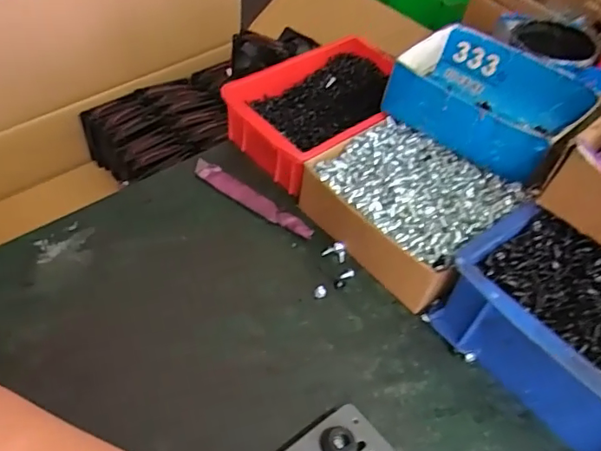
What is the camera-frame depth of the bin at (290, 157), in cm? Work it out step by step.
Edges: (248, 157), (369, 44)
Physical size parallel to the image plane ~ 17.6 cm
Size in the image = sqrt((369 - 248)**2 + (157 - 44)**2) = 166 px
Focal length ~ 520 px
Distance from the camera = focal length * physical size / size in the image = 520 * 17.6 / 166 = 55.1 cm
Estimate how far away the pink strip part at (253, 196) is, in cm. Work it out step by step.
Edges: (196, 165), (311, 238)
Physical size parallel to the image plane ~ 13.5 cm
Size in the image = sqrt((311 - 196)**2 + (238 - 165)**2) = 136 px
Distance from the camera = focal length * physical size / size in the image = 520 * 13.5 / 136 = 51.6 cm
